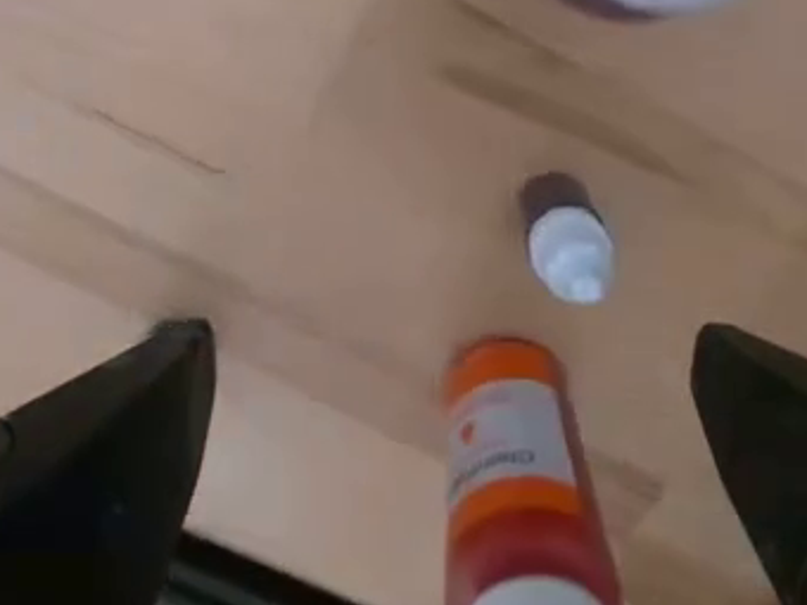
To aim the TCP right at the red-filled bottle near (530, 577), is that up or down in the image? down
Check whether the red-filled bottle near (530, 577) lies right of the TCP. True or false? true
